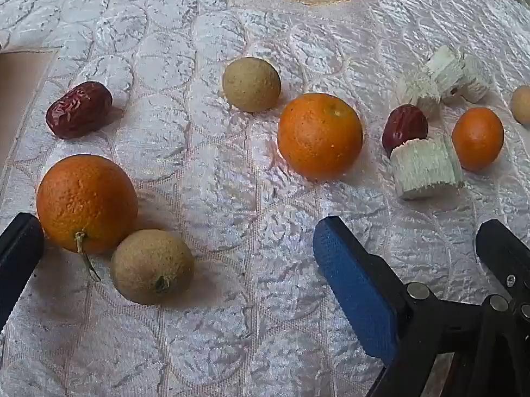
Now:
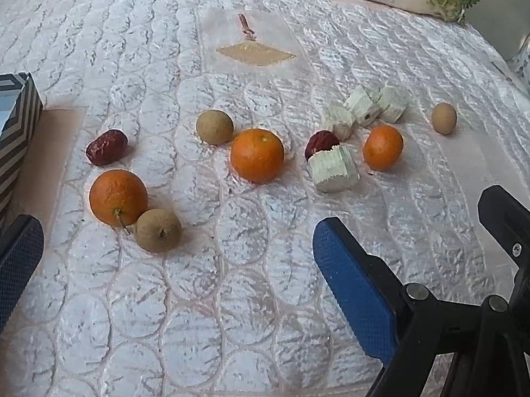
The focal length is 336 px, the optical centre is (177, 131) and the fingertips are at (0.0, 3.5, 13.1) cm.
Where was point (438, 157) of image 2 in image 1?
[523, 156]
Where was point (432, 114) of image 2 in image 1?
[514, 97]
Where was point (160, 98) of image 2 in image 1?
[168, 36]
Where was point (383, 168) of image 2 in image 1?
[476, 168]
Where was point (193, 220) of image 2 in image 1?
[214, 242]
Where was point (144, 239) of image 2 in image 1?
[127, 289]
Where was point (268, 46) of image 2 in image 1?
out of view
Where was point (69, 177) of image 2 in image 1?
[20, 157]
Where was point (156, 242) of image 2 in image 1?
[149, 295]
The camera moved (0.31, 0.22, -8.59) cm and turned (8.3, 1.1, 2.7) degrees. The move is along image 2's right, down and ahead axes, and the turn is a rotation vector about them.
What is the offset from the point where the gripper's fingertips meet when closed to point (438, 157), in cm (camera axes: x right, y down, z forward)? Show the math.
In image 1: (523, 156)
Lens distortion: too large to triangulate
Depth by eye ~ 21.2 cm
Right of the camera ~ 21.3 cm
Down from the camera ~ 2.1 cm
From the fingertips = (right, down, depth) - fingertips = (21.3, 2.1, 21.2) - (0.0, 3.5, 13.1) = (21.3, -1.4, 8.1) cm
Between the fingers? no
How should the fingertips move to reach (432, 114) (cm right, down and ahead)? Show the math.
In image 1: (514, 97)
Lens distortion: too large to triangulate
Depth by eye ~ 23.3 cm
Right of the camera ~ 22.5 cm
Down from the camera ~ -1.5 cm
From the fingertips = (right, down, depth) - fingertips = (22.5, -1.5, 23.3) - (0.0, 3.5, 13.1) = (22.5, -5.0, 10.2) cm
Between the fingers? no
